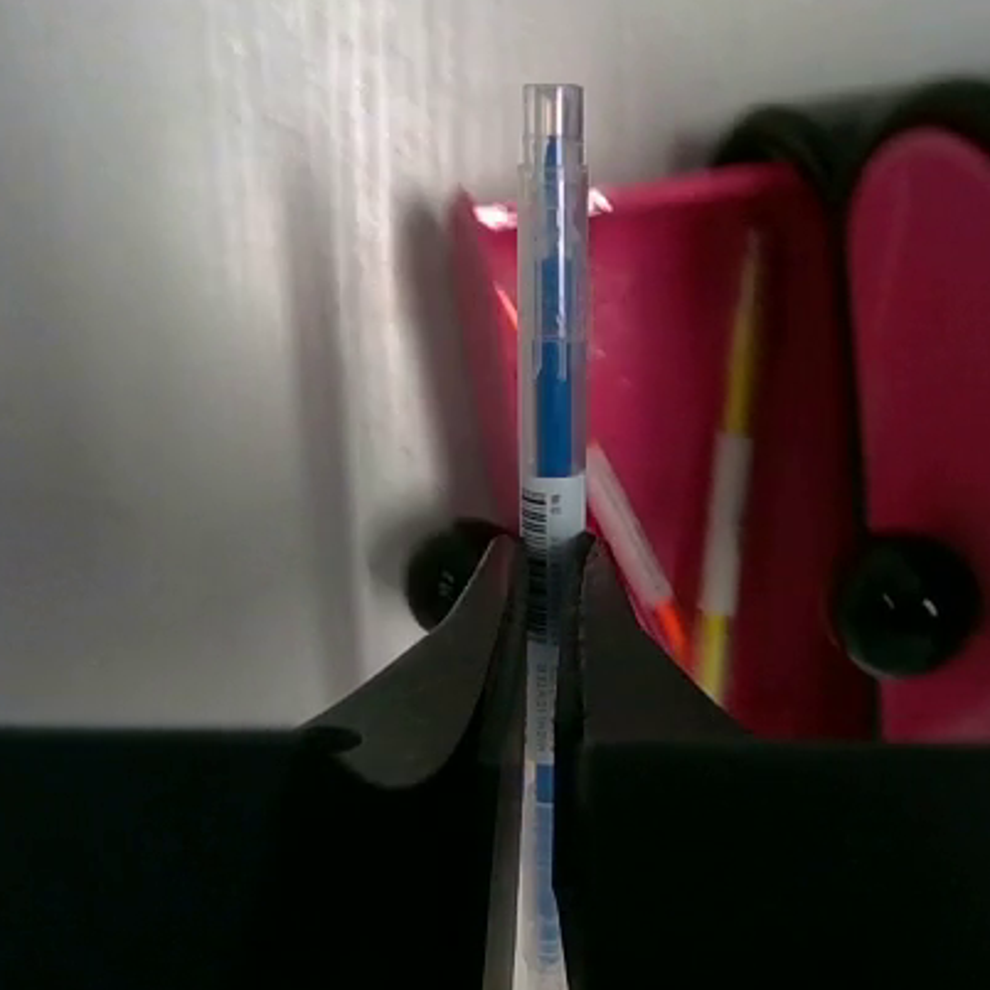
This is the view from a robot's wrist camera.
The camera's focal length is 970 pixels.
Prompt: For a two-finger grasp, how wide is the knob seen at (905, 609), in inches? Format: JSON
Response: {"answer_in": 1.0}

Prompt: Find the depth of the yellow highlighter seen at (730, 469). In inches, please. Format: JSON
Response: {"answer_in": 9.9}

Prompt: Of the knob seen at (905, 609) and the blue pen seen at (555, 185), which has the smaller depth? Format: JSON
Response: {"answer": "blue pen"}

